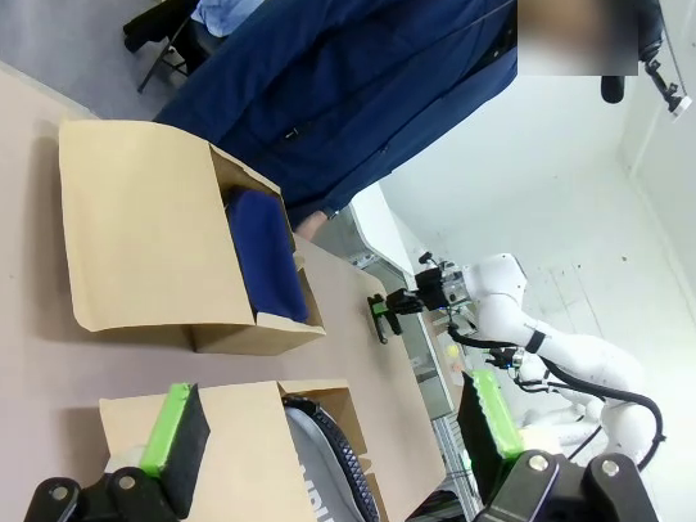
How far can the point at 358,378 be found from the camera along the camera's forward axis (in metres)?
0.878

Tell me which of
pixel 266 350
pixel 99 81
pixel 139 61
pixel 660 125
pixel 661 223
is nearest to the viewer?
pixel 266 350

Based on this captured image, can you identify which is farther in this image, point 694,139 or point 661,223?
point 661,223

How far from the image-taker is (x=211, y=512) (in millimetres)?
333

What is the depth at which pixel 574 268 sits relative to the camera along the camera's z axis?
10.797ft

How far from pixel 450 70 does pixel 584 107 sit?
268.5 cm

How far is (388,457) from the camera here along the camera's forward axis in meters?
0.846

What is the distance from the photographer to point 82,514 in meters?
0.080

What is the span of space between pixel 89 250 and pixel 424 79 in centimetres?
59.6

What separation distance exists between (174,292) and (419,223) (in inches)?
135.80

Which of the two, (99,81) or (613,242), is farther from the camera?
(613,242)

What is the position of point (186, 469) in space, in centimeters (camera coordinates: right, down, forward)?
(-4.3, 5.6, 11.1)

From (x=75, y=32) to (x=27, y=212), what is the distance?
5.803 feet

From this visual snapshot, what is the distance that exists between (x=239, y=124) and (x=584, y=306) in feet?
10.331

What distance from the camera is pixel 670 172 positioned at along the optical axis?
2.620 meters

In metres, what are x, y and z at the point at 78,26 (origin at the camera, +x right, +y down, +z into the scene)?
(-1.165, -1.032, 1.615)

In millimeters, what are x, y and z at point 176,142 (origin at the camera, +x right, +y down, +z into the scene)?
(-194, -135, 493)

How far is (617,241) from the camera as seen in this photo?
3177mm

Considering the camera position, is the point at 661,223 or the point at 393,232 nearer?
the point at 393,232

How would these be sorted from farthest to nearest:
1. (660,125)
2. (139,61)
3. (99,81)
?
(660,125) > (139,61) > (99,81)

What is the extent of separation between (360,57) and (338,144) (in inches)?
6.65

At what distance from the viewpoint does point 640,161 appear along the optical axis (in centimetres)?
297.9

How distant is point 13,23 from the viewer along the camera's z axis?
4.094 feet
